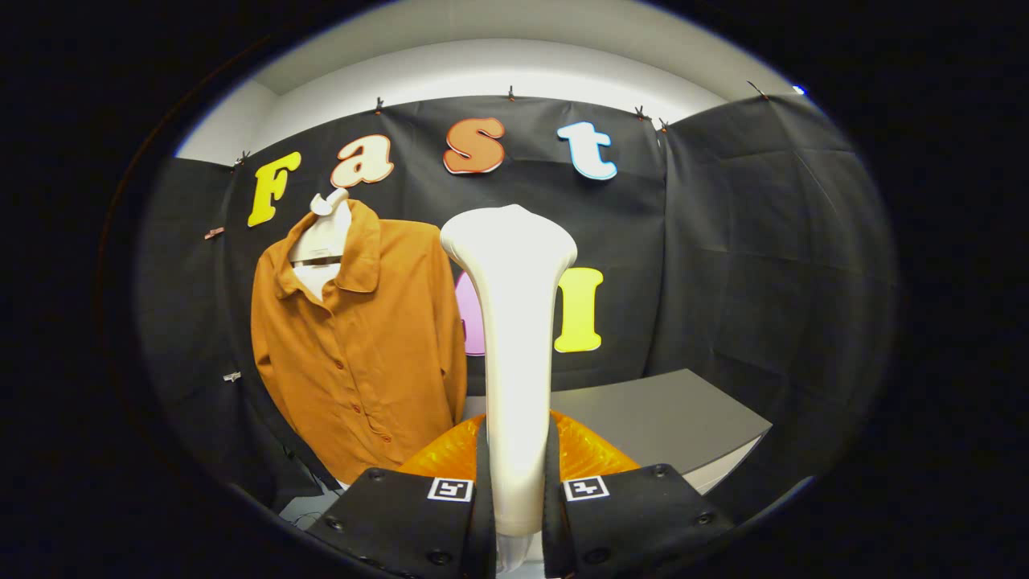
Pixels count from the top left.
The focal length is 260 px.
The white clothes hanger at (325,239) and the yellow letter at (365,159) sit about 561 millimetres from each other.
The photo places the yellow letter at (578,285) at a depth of 826 millimetres.
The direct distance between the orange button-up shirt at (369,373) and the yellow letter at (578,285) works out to 662 millimetres.
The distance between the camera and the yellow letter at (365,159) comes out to 640 millimetres.
